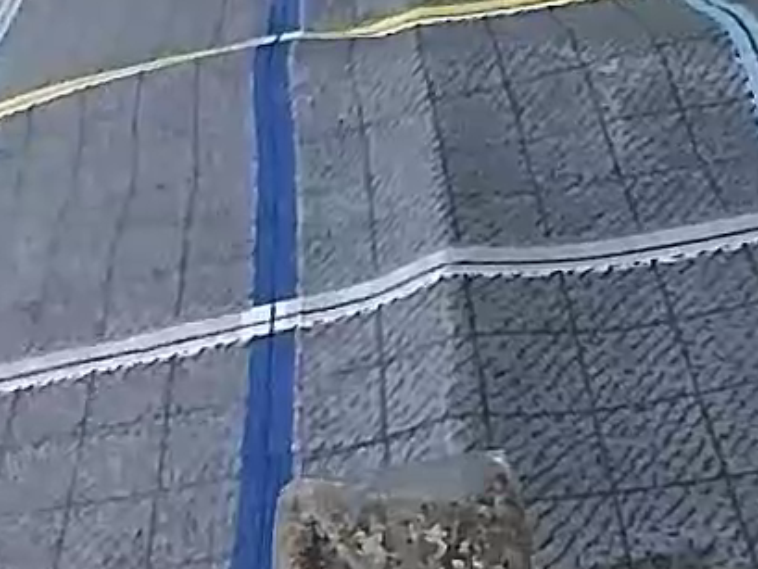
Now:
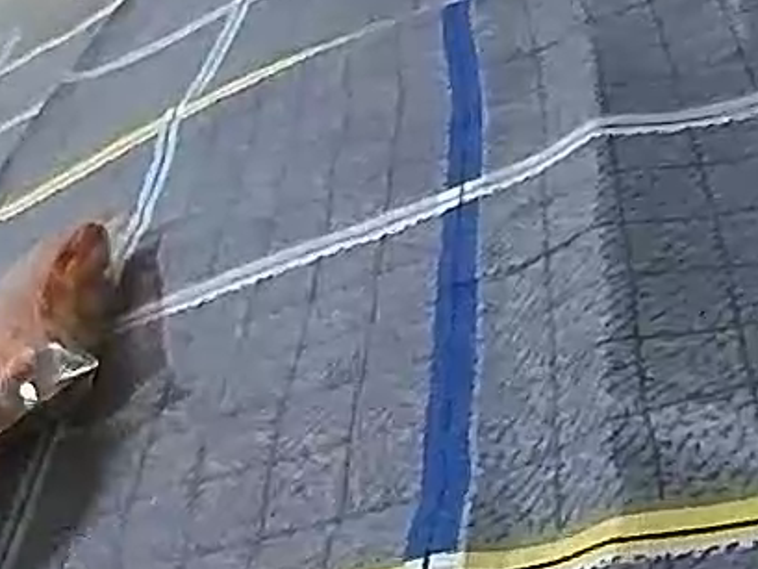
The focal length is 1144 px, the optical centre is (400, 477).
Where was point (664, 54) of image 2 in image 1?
[524, 160]
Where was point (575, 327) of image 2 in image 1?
hidden
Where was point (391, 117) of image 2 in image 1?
[186, 190]
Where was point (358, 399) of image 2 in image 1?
out of view
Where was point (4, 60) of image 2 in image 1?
out of view
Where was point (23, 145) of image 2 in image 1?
out of view
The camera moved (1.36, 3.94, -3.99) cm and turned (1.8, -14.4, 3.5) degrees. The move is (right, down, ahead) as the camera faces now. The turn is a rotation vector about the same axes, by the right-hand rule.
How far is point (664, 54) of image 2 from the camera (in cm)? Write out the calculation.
Same point in image 1: (524, 160)
Lens distortion: too large to triangulate
Depth ≈ 24.7 cm
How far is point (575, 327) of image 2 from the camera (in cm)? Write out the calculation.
Same point in image 1: hidden, so can't triangulate
Depth ≈ 19.4 cm
